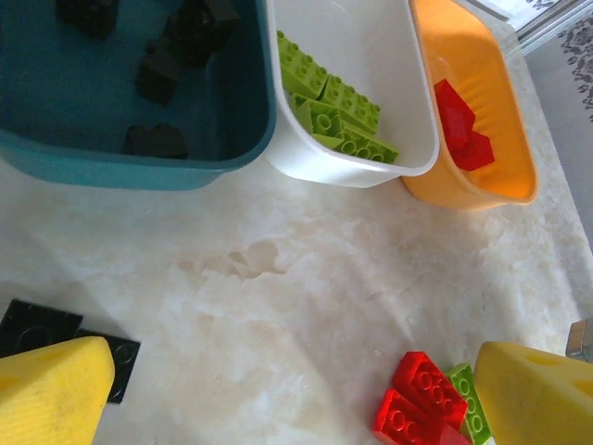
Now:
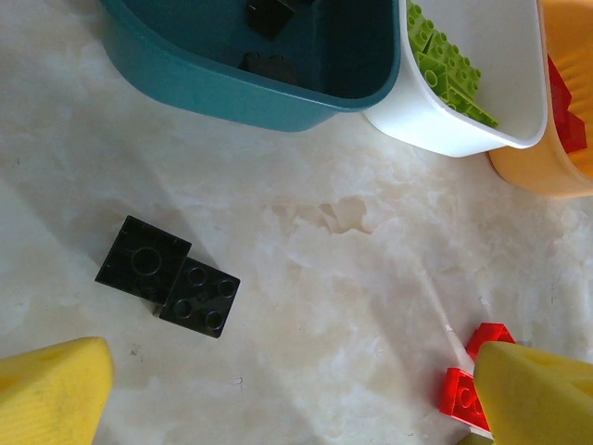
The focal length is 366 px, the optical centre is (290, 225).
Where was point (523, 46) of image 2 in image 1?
[411, 81]
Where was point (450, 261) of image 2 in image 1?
[373, 287]
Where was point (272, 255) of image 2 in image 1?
[181, 310]
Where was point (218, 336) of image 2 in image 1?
[120, 401]
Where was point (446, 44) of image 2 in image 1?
[341, 87]
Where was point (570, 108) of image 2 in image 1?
[475, 127]
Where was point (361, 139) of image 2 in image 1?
[268, 184]
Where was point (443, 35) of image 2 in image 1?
[337, 79]
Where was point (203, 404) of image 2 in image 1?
out of view
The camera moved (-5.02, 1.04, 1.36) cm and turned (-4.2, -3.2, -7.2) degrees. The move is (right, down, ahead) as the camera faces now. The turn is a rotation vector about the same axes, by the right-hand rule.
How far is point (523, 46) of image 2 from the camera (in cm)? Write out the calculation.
In image 1: (411, 81)
Lens distortion: small
With the camera's turn undone = (411, 81) rotated by (4.2, 3.2, 7.2) degrees = (458, 64)
Disparity in x = 458 - 523 = -65 px
Pixels from centre = 458 - 290 = 168 px
Depth = (focal length * move right - pixels from centre * move ahead) / disparity = (366 * (-5.02) - 168 * 1.36) / (-65) = (-1837.32 - 228.48) / (-65) = -2065.8 / (-65) = 31.8 cm
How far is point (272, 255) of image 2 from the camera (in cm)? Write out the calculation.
In image 1: (181, 310)
Lens distortion: small
With the camera's turn undone = (181, 310) rotated by (4.2, 3.2, 7.2) degrees = (196, 269)
Disparity in x = 196 - 272 = -76 px
Pixels from centre = 196 - 290 = -94 px
Depth = (focal length * move right - pixels from centre * move ahead) / disparity = (366 * (-5.02) - (-94) * 1.36) / (-76) = (-1837.32 - (-127.84)) / (-76) = -1709.48 / (-76) = 22.5 cm
